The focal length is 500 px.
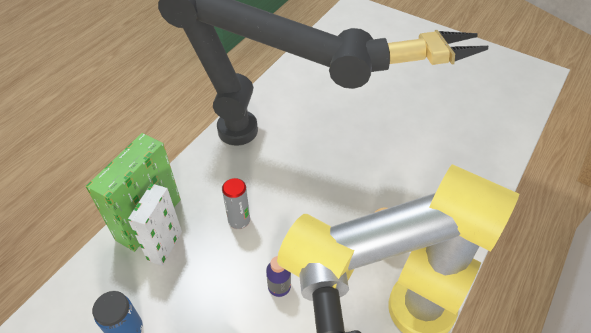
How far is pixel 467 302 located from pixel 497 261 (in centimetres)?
22.3

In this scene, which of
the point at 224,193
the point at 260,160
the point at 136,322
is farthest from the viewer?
the point at 260,160

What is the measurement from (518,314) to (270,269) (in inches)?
45.15

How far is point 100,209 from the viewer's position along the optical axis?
1037 mm

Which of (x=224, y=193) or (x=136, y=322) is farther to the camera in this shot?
(x=224, y=193)

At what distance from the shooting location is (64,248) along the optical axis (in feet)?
6.232

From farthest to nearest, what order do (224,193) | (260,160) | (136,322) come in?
(260,160), (224,193), (136,322)

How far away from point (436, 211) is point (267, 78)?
2.768 ft

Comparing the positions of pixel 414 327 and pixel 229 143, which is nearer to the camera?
pixel 414 327

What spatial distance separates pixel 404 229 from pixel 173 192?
596 mm

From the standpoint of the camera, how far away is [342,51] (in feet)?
3.187

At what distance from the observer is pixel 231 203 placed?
1.084 meters

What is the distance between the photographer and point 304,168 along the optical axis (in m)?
1.283

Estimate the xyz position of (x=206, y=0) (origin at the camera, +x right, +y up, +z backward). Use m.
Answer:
(-0.185, 0.342, -1.027)

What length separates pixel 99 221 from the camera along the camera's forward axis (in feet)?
6.479

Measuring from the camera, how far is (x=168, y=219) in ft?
3.523

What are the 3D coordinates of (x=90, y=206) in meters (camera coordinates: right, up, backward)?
(-0.837, -0.163, -2.021)

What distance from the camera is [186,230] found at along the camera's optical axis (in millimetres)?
1165

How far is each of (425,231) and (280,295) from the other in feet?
1.270

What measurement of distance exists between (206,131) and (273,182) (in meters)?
0.259

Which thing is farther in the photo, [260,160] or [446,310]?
[260,160]

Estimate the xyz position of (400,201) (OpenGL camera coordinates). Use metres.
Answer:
(0.257, -0.085, -1.219)

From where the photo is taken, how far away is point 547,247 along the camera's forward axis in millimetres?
1902
